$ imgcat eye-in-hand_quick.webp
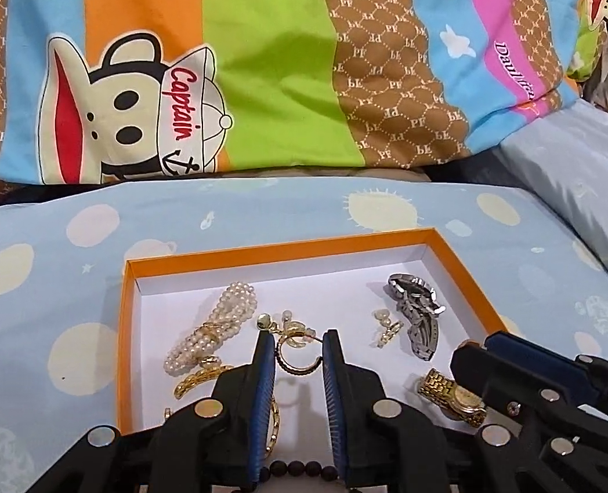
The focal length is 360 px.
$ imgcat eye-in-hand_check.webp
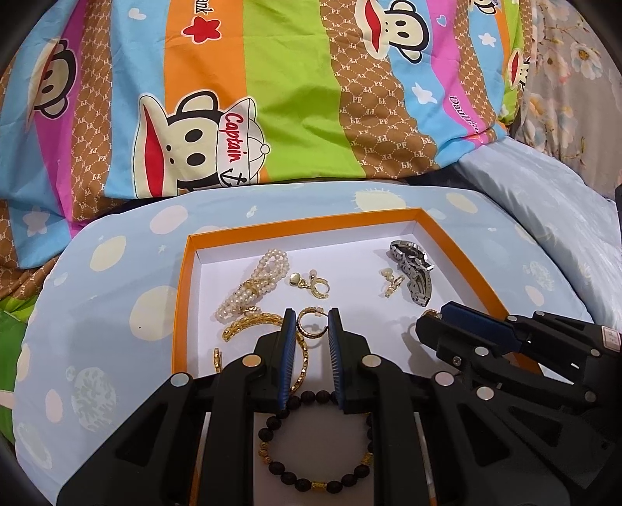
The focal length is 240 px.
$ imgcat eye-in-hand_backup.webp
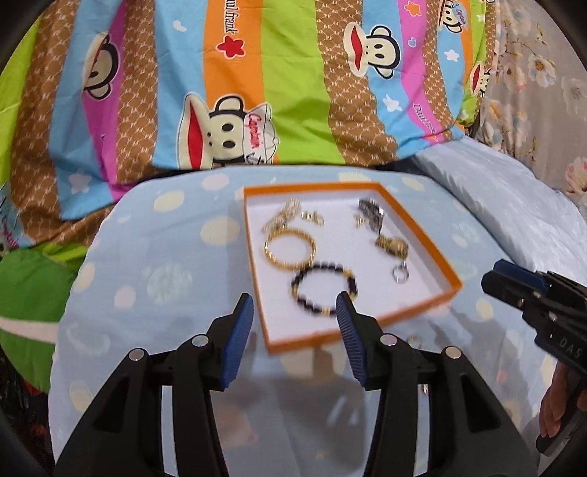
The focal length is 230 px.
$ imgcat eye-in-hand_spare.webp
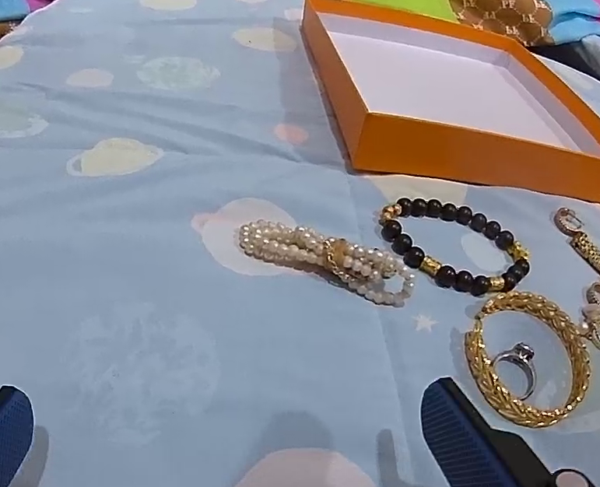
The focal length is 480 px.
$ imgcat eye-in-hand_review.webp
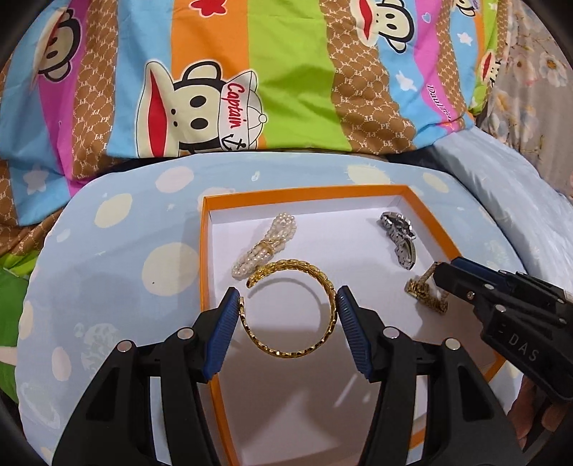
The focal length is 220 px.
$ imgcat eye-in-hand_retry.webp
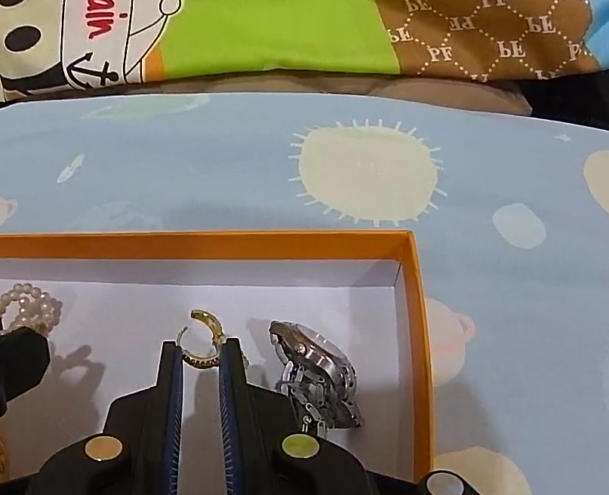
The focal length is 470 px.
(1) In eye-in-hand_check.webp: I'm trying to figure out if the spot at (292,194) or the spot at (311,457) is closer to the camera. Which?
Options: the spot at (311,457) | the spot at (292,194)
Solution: the spot at (311,457)
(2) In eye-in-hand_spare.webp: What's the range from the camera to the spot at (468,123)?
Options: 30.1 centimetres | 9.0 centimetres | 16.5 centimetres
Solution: 30.1 centimetres
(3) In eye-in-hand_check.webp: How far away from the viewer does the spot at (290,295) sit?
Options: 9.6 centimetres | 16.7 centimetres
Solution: 16.7 centimetres
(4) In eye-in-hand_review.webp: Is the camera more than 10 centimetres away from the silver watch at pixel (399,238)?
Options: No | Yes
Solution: Yes
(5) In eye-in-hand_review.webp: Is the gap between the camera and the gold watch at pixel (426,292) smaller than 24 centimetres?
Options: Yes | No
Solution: Yes
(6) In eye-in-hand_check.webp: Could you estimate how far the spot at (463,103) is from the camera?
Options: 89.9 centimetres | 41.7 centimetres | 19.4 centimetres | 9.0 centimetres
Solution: 41.7 centimetres
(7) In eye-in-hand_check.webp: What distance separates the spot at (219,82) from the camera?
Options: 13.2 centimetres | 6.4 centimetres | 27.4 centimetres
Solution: 27.4 centimetres
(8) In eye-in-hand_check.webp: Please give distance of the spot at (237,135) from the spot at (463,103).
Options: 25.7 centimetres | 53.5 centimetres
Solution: 53.5 centimetres
